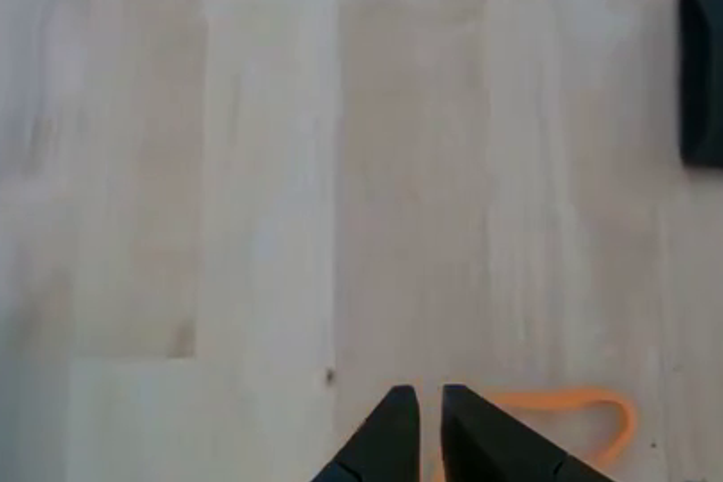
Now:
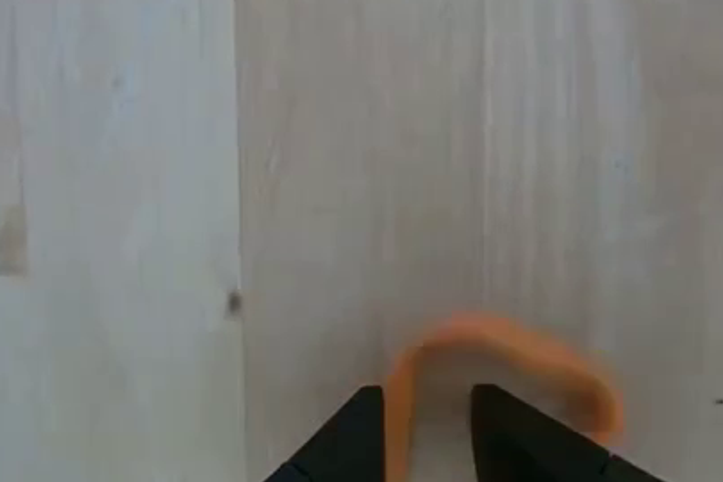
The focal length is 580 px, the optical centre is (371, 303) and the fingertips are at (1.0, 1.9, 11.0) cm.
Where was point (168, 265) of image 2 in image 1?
[287, 352]
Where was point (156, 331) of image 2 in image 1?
[277, 396]
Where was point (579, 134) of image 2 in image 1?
[550, 275]
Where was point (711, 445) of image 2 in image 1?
[650, 472]
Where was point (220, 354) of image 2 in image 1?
[319, 411]
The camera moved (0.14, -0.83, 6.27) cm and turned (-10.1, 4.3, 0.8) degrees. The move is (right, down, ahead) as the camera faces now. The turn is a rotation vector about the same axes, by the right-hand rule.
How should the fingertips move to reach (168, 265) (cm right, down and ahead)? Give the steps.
Same point in image 1: (287, 352)
Lens distortion: small
Corrected for the turn = (287, 352) rotated by (10.1, -4.3, -0.8) degrees = (242, 251)
Shift in x = 242 − 168 = 74 px
Pixels from centre = 242 − 371 = -129 px
Depth = (focal length × move right − pixels from centre × move ahead) / shift = (580 × 0.14 − (-129) × 6.27) / 74 = (81.2 − (-808.83)) / 74 = 890.03 / 74 = 12.0 cm
Right of the camera = (x − centre x) × depth / focal length = (168 − 371) × 12.0 / 580 = -4.2 cm
Down from the camera = (y − centre y) × depth / focal length = (265 − 303) × 12.0 / 580 = -0.8 cm
From the fingertips = (right, down, depth) − fingertips = (-4.2, -0.8, 12.0) − (1.0, 1.9, 11.0) = (-5.2, -2.7, 1.0) cm
Between the fingers? no
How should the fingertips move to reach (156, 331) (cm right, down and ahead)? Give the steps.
Same point in image 1: (277, 396)
Lens distortion: small
Corrected for the turn = (277, 396) rotated by (10.1, -4.3, -0.8) degrees = (234, 295)
Shift in x = 234 − 156 = 78 px
Pixels from centre = 234 − 371 = -137 px
Depth = (focal length × move right − pixels from centre × move ahead) / shift = (580 × 0.14 − (-137) × 6.27) / 78 = (81.2 − (-858.99)) / 78 = 940.19 / 78 = 12.1 cm
Right of the camera = (x − centre x) × depth / focal length = (156 − 371) × 12.1 / 580 = -4.5 cm
Down from the camera = (y − centre y) × depth / focal length = (331 − 303) × 12.1 / 580 = 0.6 cm
From the fingertips = (right, down, depth) − fingertips = (-4.5, 0.6, 12.1) − (1.0, 1.9, 11.0) = (-5.5, -1.3, 1.1) cm
Between the fingers? no
